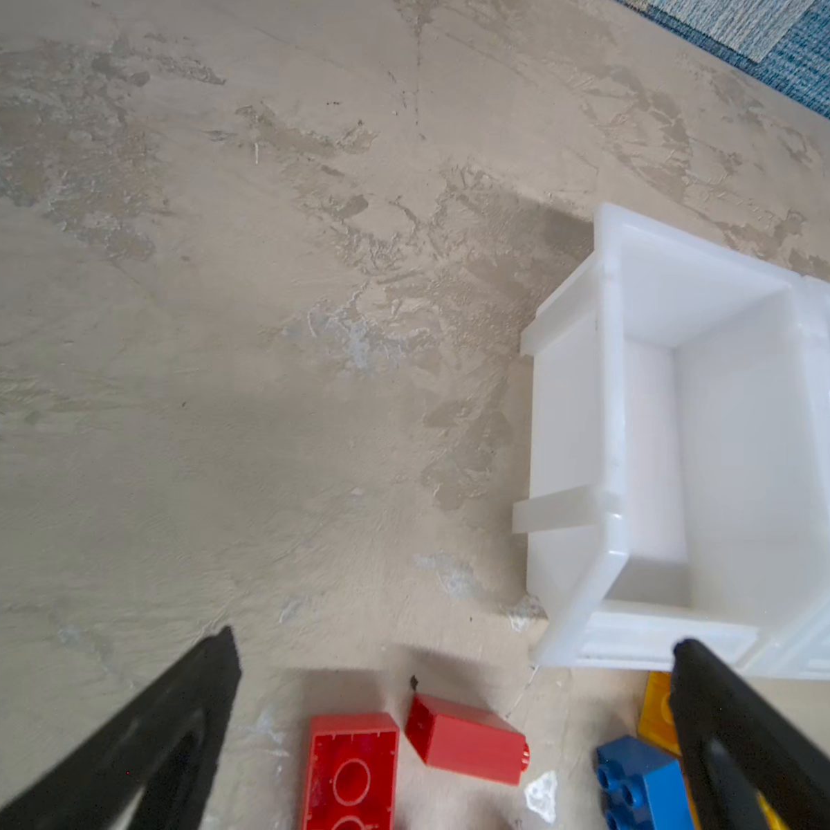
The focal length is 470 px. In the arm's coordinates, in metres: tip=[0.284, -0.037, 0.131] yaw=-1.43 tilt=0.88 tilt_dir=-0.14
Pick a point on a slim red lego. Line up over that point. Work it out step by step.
Slim red lego: at (355, 741)
Where the gripper would land: (363, 632)
Error right in the image ≈ -0.003 m
Error up in the image ≈ -0.033 m
Image right, in the arm's axes = (cos(yaw), sin(yaw)) = (cos(-1.43), sin(-1.43)) = (0.140, -0.990)
Image up, in the arm's axes = (-sin(yaw), cos(yaw)) = (0.990, 0.140)
Move = error right × image right + error up × image up = -0.003 × (0.140, -0.990) + (-0.033) × (0.990, 0.140) = (-0.033, -0.002) m
Target = tip + move = (0.284, -0.037) + (-0.033, -0.002) = (0.251, -0.039) m
Length of the move = √((-0.033)² + (-0.002)²) = 0.033 m
Lined up before moving (within 0.02 m)? 0.033 ≥ 0.02, so no
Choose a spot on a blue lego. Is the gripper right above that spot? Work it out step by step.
Blue lego: at (641, 782)
Where the gripper would land: (363, 632)
Error right in the image ≈ 0.112 m
Error up in the image ≈ -0.053 m
Image right, in the arm's axes = (cos(yaw), sin(yaw)) = (cos(-1.43), sin(-1.43)) = (0.140, -0.990)
Image up, in the arm's axes = (-sin(yaw), cos(yaw)) = (0.990, 0.140)
Move = error right × image right + error up × image up = 0.112 × (0.140, -0.990) + (-0.053) × (0.990, 0.140) = (-0.037, -0.118) m
Target = tip + move = (0.284, -0.037) + (-0.037, -0.118) = (0.247, -0.155) m
Length of the move = √((-0.037)² + (-0.118)²) = 0.124 m
Lined up (within 0.02 m)? 0.124 ≥ 0.02, so no
